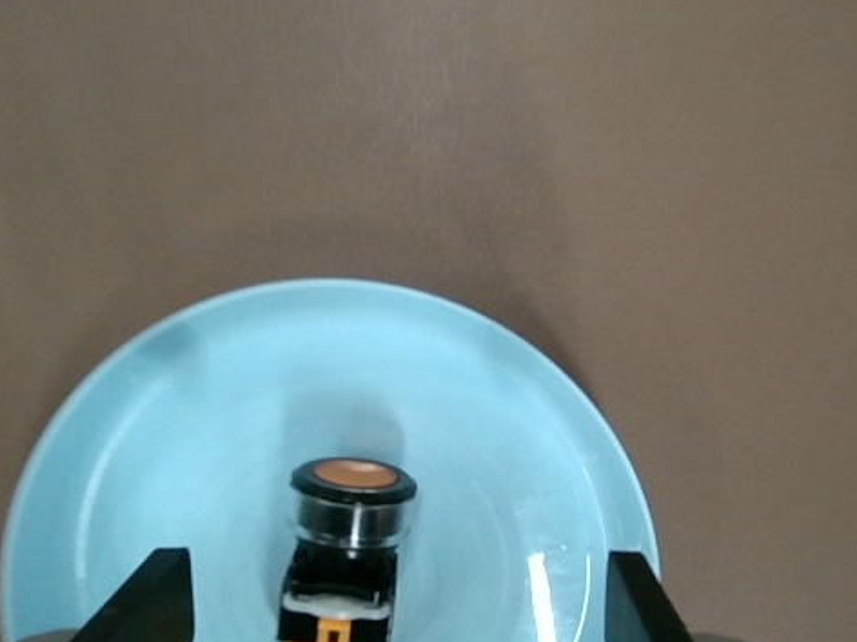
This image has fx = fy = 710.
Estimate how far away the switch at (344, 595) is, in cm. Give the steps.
Real span ≈ 3.0 cm
Edges: (281, 589), (395, 600)
Span in pixels = √((395 - 281)² + (600 - 589)²) = 115 px
Distance from the camera = focal length · real span / span in pixels = 710 · 3.0 / 115 = 18.5 cm
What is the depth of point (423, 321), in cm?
20.0
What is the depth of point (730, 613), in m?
0.22
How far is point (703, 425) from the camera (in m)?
0.22
